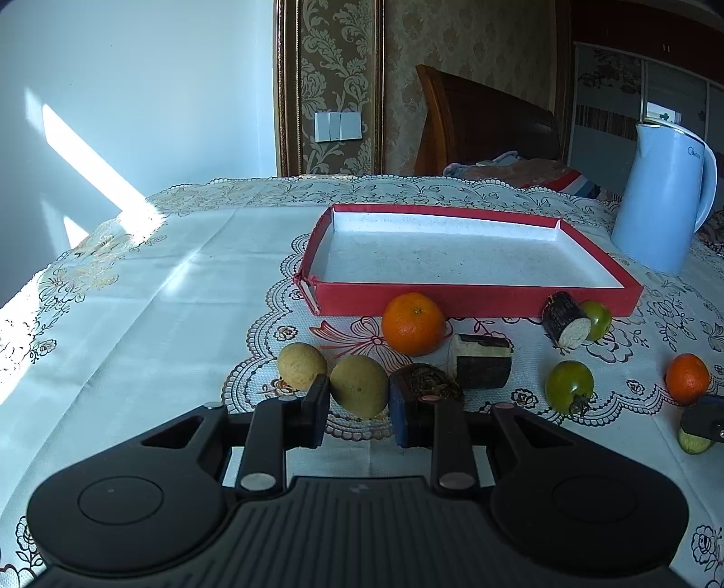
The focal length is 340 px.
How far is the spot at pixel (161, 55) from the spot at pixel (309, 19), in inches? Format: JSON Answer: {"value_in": 16.3}
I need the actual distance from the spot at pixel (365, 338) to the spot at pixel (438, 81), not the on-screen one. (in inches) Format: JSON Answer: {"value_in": 50.5}
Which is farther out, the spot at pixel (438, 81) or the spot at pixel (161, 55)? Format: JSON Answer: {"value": "spot at pixel (438, 81)"}
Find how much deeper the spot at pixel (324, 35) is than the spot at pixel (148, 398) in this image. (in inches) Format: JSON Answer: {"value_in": 22.5}
